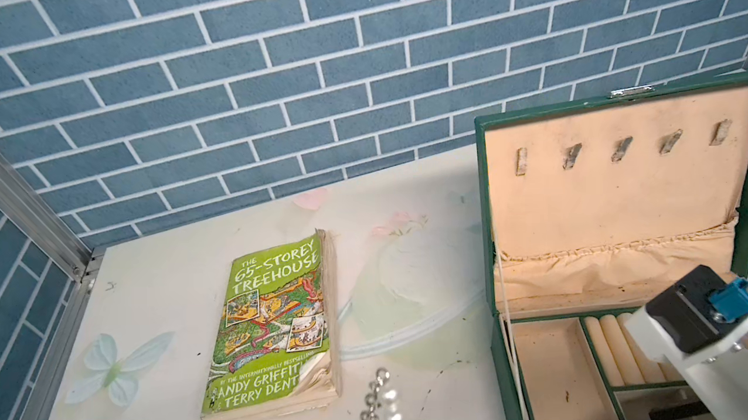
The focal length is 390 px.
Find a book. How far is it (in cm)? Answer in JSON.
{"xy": [271, 332], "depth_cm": 41.6}
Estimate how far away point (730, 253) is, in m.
0.355
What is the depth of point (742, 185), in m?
0.335
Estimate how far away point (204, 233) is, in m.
0.589
